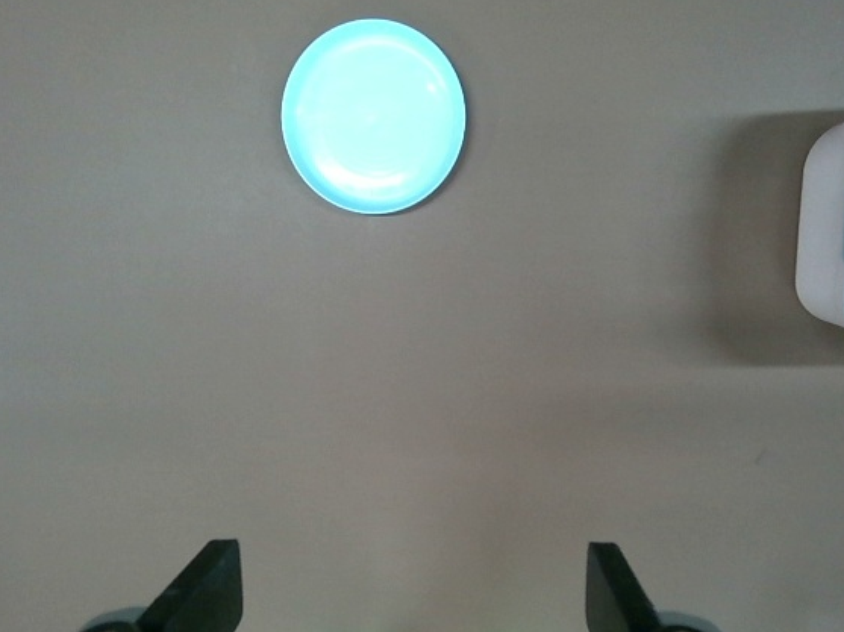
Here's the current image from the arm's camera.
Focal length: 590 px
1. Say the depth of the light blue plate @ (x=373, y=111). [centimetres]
about 59.4 centimetres
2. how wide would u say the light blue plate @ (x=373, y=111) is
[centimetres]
about 18.3 centimetres
